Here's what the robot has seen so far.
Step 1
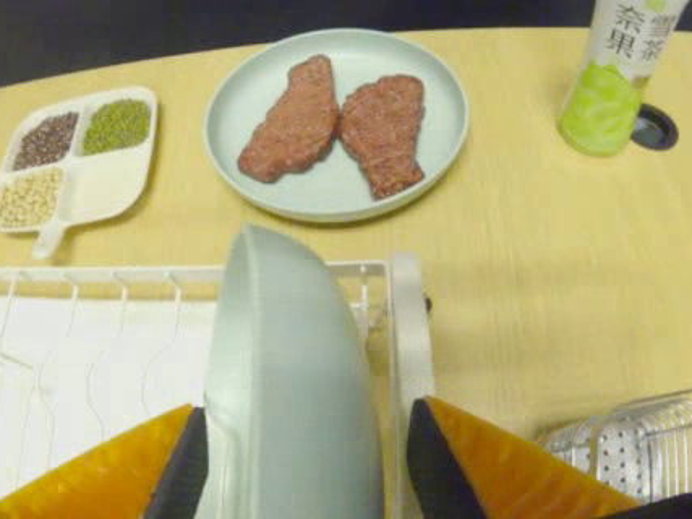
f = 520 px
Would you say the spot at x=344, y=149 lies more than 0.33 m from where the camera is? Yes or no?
yes
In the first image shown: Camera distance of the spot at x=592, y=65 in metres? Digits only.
0.314
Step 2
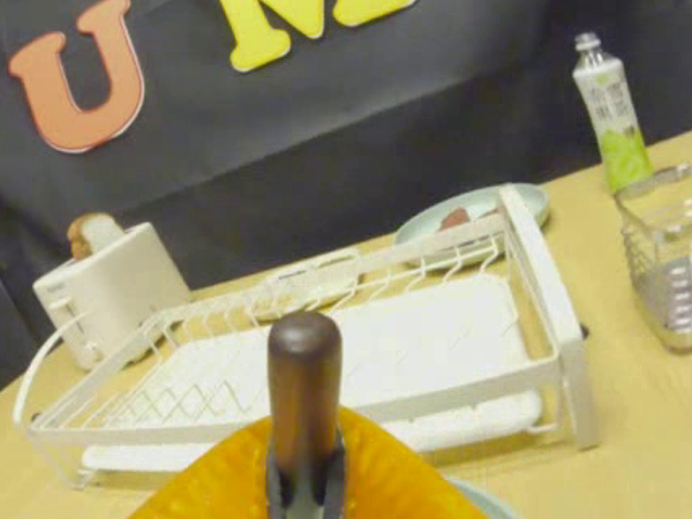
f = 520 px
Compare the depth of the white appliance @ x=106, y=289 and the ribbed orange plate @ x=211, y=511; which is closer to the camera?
ribbed orange plate
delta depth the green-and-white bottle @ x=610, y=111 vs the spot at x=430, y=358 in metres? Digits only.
0.118
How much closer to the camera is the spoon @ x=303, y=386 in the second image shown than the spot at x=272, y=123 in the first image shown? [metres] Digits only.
0.328
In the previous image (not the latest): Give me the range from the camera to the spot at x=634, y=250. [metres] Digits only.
0.354
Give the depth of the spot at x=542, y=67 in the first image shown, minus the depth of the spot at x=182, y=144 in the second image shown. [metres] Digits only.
-0.446
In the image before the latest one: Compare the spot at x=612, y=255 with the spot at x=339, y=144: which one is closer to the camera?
spot at x=612, y=255
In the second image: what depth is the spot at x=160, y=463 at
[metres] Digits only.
0.355
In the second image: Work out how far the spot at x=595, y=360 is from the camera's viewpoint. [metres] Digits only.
0.333
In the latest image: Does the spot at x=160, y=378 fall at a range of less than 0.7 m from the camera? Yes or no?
yes
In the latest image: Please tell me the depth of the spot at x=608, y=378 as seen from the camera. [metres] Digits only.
0.307
